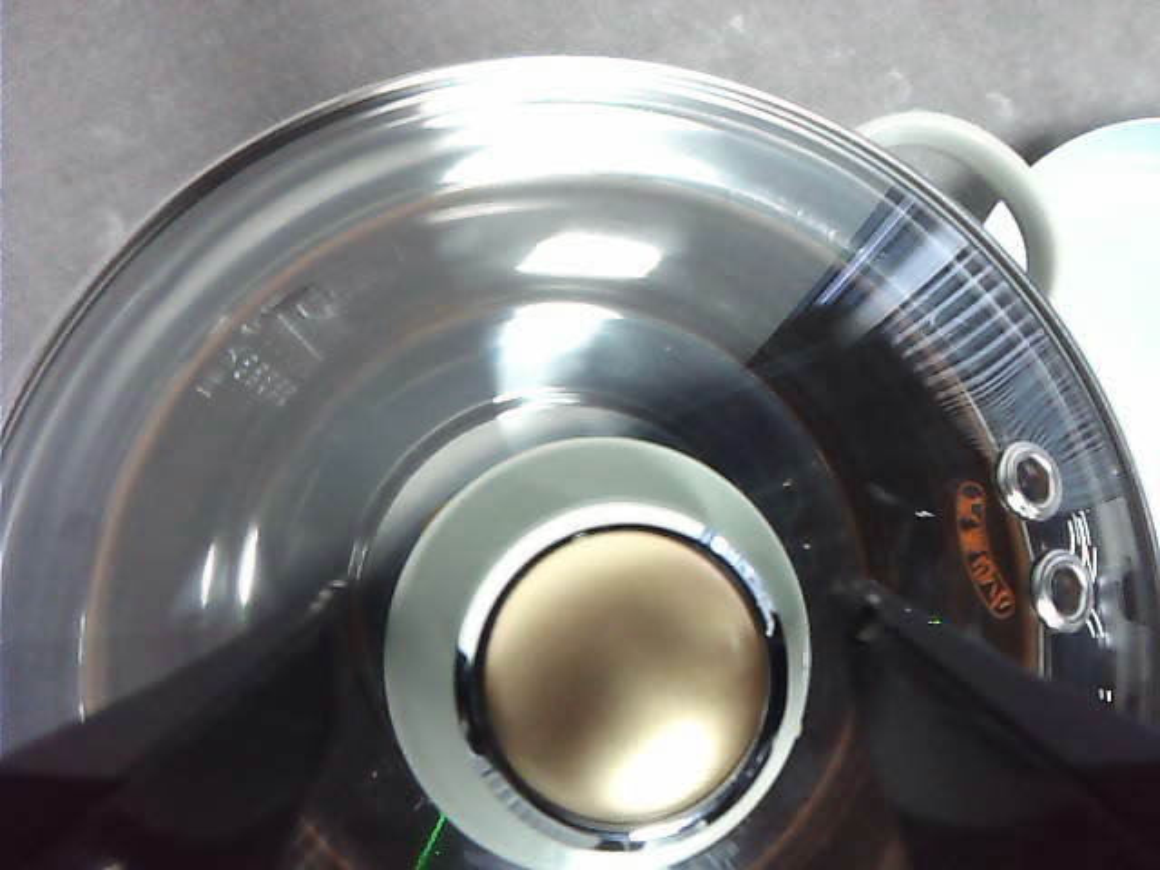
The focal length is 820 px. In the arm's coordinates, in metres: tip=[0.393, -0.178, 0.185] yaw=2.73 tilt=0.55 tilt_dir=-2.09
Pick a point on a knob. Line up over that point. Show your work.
Knob: at (626, 673)
Going straight down, the gripper lands at: (593, 602)
Gap right in the image ≈ 0.003 m
Gap up in the image ≈ -0.010 m
Image right, in the arm's axes = (cos(yaw), sin(yaw)) = (cos(2.73), sin(2.73)) = (-0.916, 0.400)
Image up, in the arm's axes = (-sin(yaw), cos(yaw)) = (-0.400, -0.916)
Move = gap right × image right + gap up × image up = 0.003 × (-0.916, 0.400) + (-0.010) × (-0.400, -0.916) = (0.001, 0.010) m
New position = tip + move = (0.393, -0.178) + (0.001, 0.010) = (0.394, -0.168) m
Distance to move = √(0.001² + 0.010²) = 0.010 m
Lined up already (within 0.02 m)? 0.010 < 0.02, so yes
